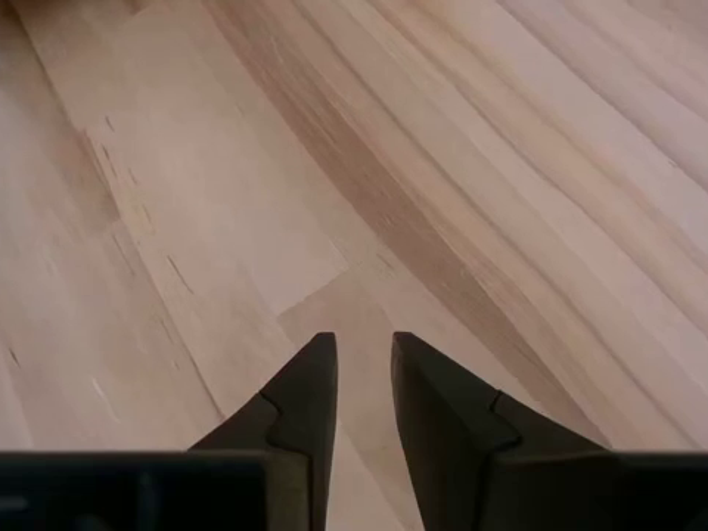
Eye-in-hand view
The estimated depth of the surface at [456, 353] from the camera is 22.6 cm.
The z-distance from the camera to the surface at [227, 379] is 23.2 cm.
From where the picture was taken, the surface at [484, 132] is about 26.2 cm away.
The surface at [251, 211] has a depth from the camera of 26.0 cm.
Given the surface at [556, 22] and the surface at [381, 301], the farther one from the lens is the surface at [556, 22].
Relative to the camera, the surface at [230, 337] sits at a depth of 23.9 cm.
